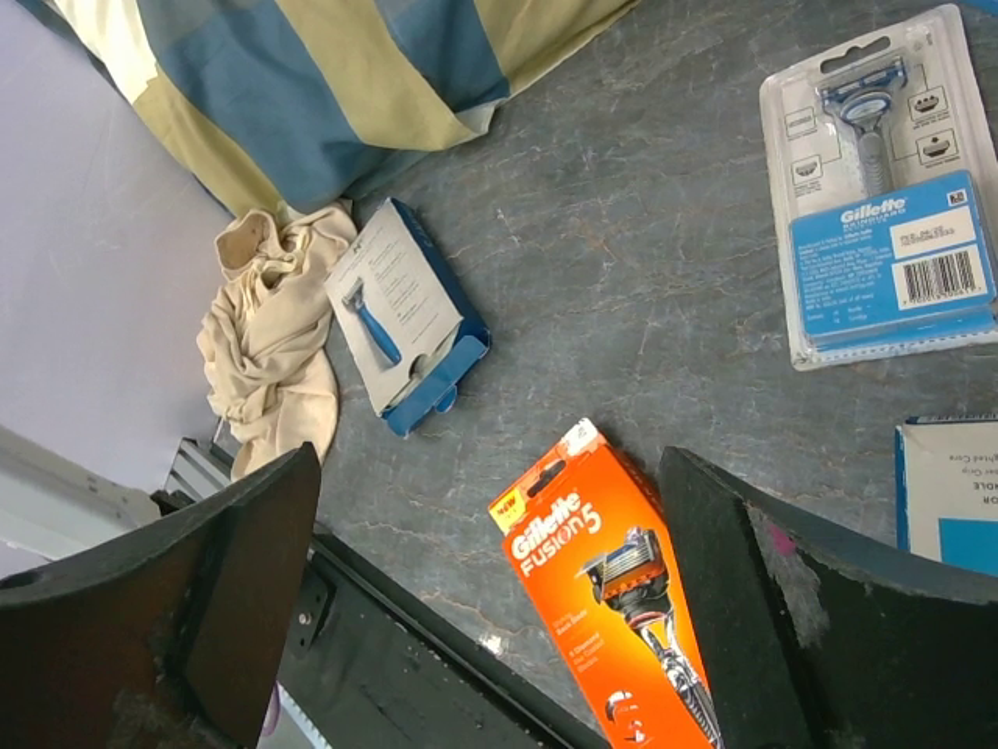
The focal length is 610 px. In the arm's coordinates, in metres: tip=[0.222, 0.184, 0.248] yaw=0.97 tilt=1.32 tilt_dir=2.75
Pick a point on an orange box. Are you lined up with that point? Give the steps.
Orange box: pixel (587, 546)
Where the gripper would land if lowered vertically: (779, 543)
Gap right in the image ≈ -0.103 m
Gap up in the image ≈ 0.006 m
Image right, in the arm's axes = (cos(yaw), sin(yaw)) = (cos(0.97), sin(0.97)) = (0.565, 0.825)
Image up, in the arm's axes = (-sin(yaw), cos(yaw)) = (-0.825, 0.565)
Move = gap right · image right + gap up · image up = -0.103 · (0.565, 0.825) + 0.006 · (-0.825, 0.565) = (-0.063, -0.082) m
Target = tip + move = (0.222, 0.184) + (-0.063, -0.082) = (0.159, 0.102) m
Length of the move = √((-0.063)² + (-0.082)²) = 0.103 m
Lined up (within 0.02 m)? 0.103 ≥ 0.02, so no
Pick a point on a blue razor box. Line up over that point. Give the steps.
Blue razor box: pixel (892, 266)
Where the gripper would land if lowered vertically: (779, 543)
Gap right in the image ≈ 0.083 m
Gap up in the image ≈ 0.123 m
Image right, in the arm's axes = (cos(yaw), sin(yaw)) = (cos(0.97), sin(0.97)) = (0.565, 0.825)
Image up, in the arm's axes = (-sin(yaw), cos(yaw)) = (-0.825, 0.565)
Move = gap right · image right + gap up · image up = 0.083 · (0.565, 0.825) + 0.123 · (-0.825, 0.565) = (-0.055, 0.138) m
Target = tip + move = (0.222, 0.184) + (-0.055, 0.138) = (0.167, 0.322) m
Length of the move = √((-0.055)² + 0.138²) = 0.149 m
Lined up to begin with (within 0.02 m)? 0.149 ≥ 0.02, so no
